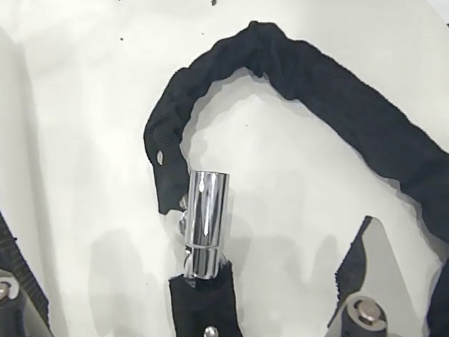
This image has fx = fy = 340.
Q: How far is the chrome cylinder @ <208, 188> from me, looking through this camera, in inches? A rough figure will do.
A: 6
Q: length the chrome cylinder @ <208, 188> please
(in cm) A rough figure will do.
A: 5
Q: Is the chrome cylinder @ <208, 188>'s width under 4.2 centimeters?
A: Yes
